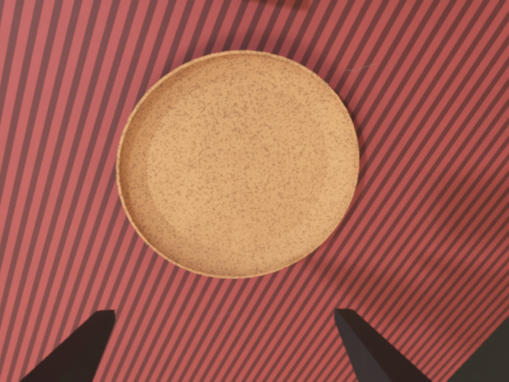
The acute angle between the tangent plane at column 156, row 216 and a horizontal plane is 25°.
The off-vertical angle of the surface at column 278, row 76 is 61°.
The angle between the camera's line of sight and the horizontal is 64°.
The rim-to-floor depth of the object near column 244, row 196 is 1 cm.
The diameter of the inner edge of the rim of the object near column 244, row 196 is 14 cm.
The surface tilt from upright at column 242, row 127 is 90°.
